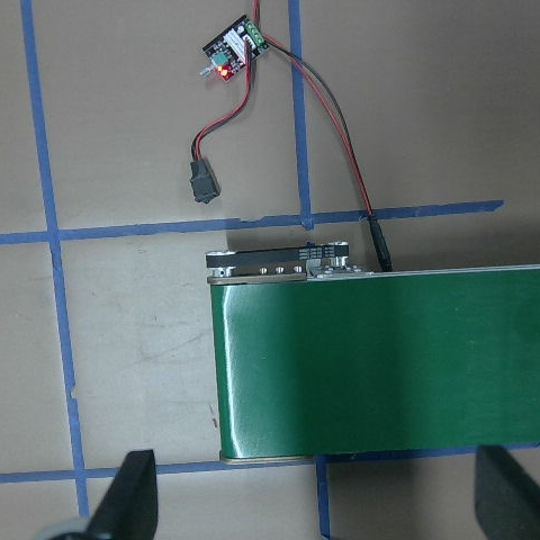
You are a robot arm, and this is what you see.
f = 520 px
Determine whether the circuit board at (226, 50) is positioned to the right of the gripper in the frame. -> nope
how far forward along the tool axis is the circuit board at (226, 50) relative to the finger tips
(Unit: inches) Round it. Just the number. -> 13
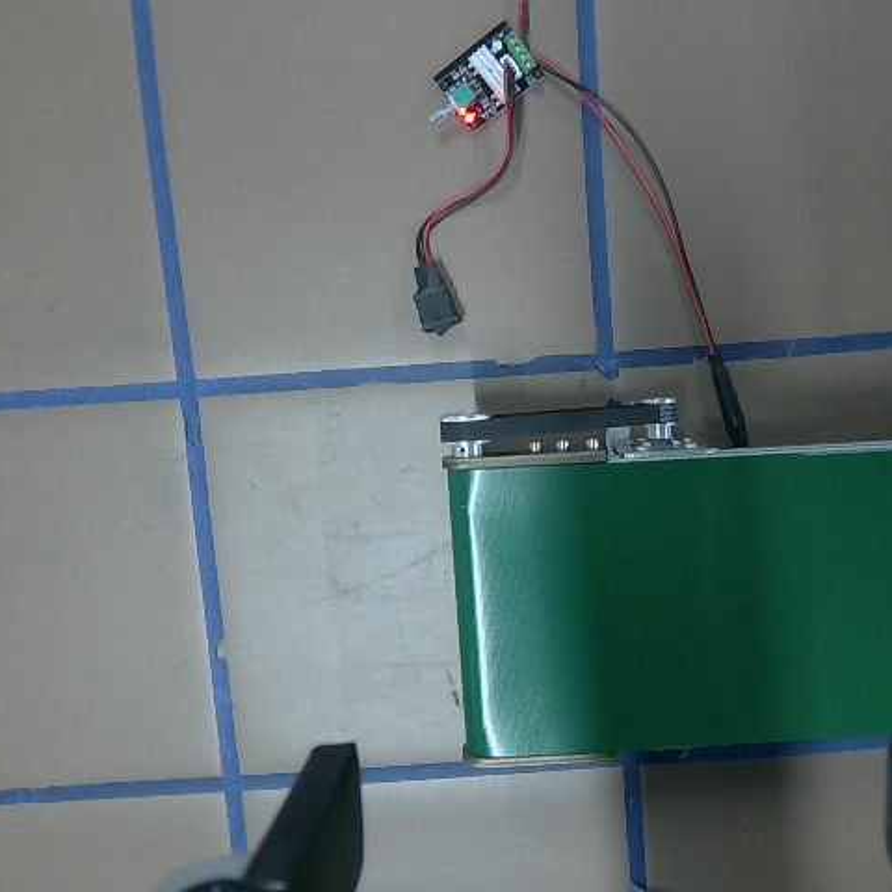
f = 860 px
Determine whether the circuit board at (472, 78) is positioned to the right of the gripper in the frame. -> nope
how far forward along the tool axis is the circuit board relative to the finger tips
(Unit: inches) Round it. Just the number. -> 13
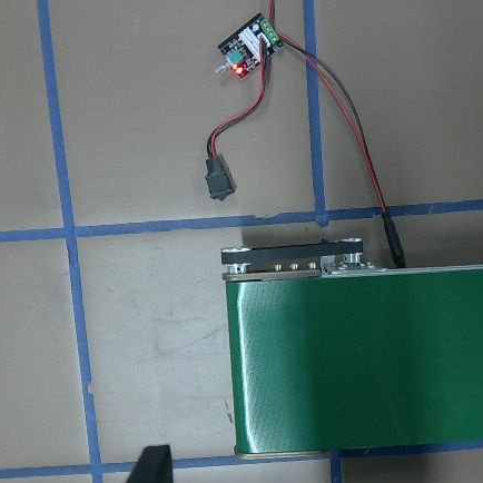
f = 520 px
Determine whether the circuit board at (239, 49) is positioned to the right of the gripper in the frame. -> nope
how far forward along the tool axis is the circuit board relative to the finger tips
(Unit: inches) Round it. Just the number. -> 13
